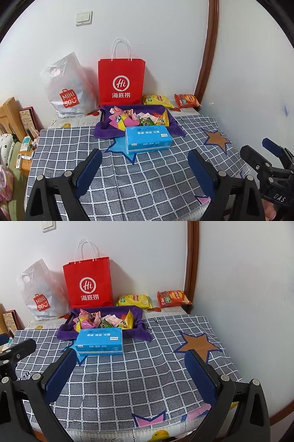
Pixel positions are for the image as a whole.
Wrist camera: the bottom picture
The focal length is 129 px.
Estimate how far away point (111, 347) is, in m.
0.389
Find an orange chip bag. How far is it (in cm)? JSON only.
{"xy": [172, 298], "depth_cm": 70.9}
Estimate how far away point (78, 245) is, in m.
0.575
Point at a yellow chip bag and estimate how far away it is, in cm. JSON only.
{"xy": [133, 300], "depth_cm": 68.9}
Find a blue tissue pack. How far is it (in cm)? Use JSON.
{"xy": [100, 341], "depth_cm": 39.1}
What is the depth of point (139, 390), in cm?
29.3
